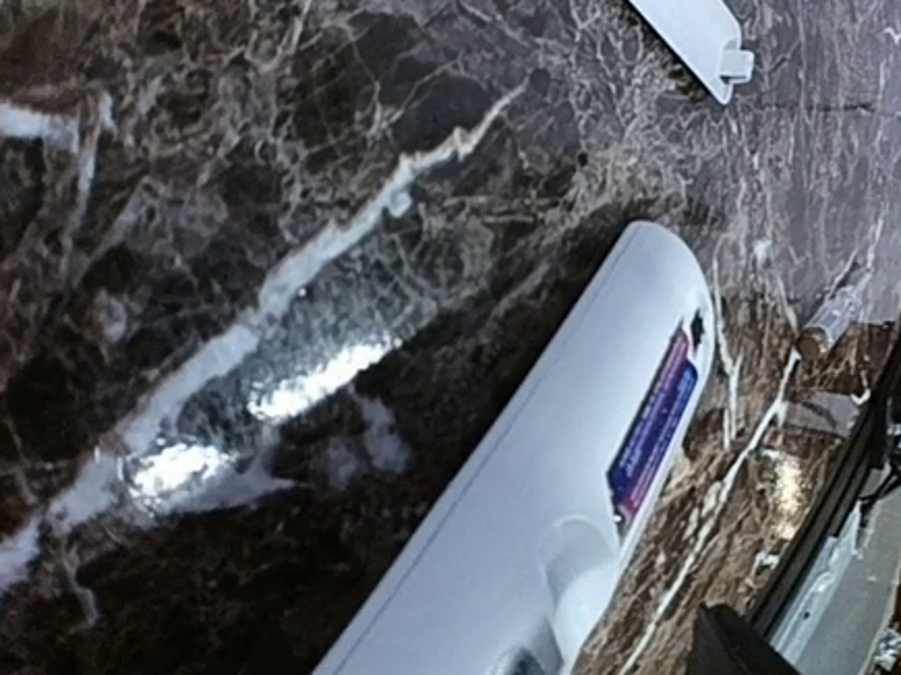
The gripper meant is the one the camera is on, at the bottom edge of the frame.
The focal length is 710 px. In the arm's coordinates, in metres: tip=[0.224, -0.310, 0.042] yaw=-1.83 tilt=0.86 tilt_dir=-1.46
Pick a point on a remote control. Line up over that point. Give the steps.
Remote control: at (516, 539)
Where the gripper would land: (494, 648)
Error right in the image ≈ 0.008 m
Error up in the image ≈ 0.014 m
Image right, in the arm's axes = (cos(yaw), sin(yaw)) = (cos(-1.83), sin(-1.83)) = (-0.256, -0.967)
Image up, in the arm's axes = (-sin(yaw), cos(yaw)) = (0.967, -0.256)
Move = error right × image right + error up × image up = 0.008 × (-0.256, -0.967) + 0.014 × (0.967, -0.256) = (0.011, -0.011) m
Goal = tip + move = (0.224, -0.310) + (0.011, -0.011) = (0.235, -0.321) m
Distance to move = √(0.011² + (-0.011)²) = 0.016 m
Already lined up (within 0.02 m)? 0.016 < 0.02, so yes
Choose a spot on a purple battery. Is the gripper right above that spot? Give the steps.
Purple battery: at (653, 435)
Where the gripper would land: (494, 648)
Error right in the image ≈ 0.047 m
Error up in the image ≈ 0.019 m
Image right, in the arm's axes = (cos(yaw), sin(yaw)) = (cos(-1.83), sin(-1.83)) = (-0.256, -0.967)
Image up, in the arm's axes = (-sin(yaw), cos(yaw)) = (0.967, -0.256)
Move = error right × image right + error up × image up = 0.047 × (-0.256, -0.967) + 0.019 × (0.967, -0.256) = (0.006, -0.050) m
Goal = tip + move = (0.224, -0.310) + (0.006, -0.050) = (0.230, -0.360) m
Distance to move = √(0.006² + (-0.050)²) = 0.050 m
Lined up (within 0.02 m)? 0.050 ≥ 0.02, so no
